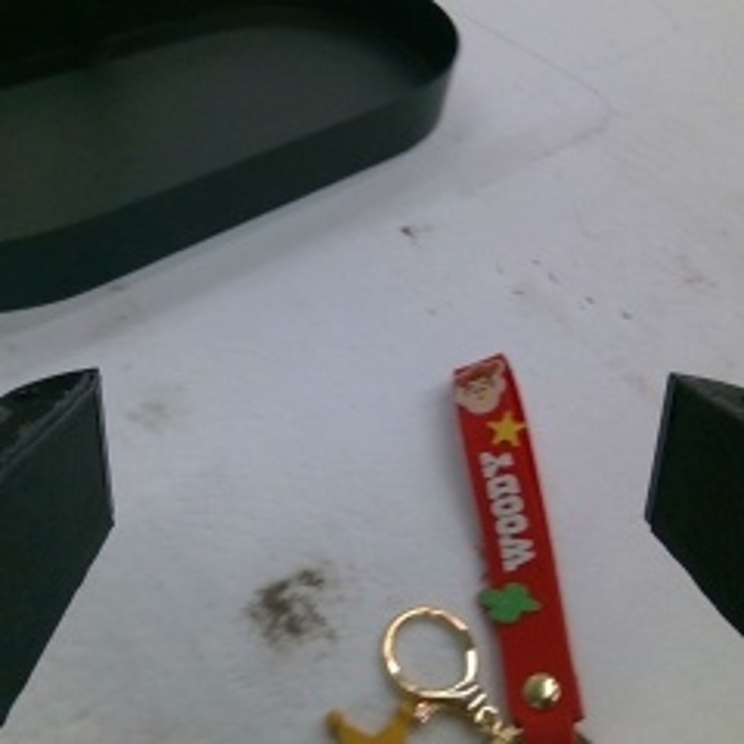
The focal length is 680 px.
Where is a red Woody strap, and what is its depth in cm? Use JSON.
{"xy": [519, 596], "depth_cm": 17.3}
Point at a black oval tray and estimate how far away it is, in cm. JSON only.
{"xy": [10, 147], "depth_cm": 28.0}
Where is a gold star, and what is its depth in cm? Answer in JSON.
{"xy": [506, 426], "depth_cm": 19.3}
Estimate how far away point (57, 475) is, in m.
0.08
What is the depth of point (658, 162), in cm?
31.8
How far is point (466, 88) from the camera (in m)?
0.34
